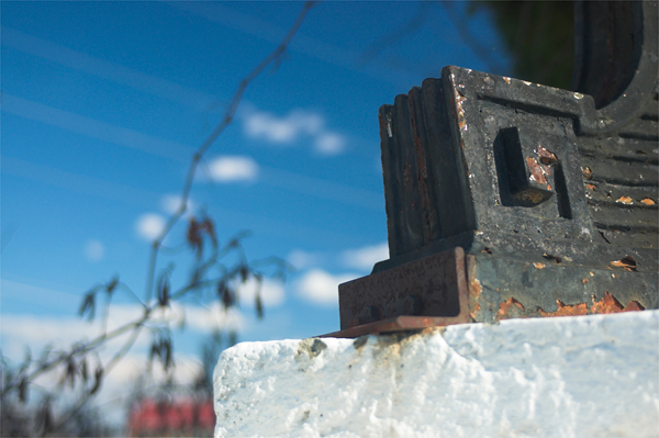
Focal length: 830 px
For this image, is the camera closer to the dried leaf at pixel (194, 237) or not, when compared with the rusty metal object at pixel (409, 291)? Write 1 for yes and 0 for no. 0
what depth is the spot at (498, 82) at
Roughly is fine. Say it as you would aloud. fifty centimetres
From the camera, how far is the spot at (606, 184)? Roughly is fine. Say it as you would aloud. fifty-four centimetres
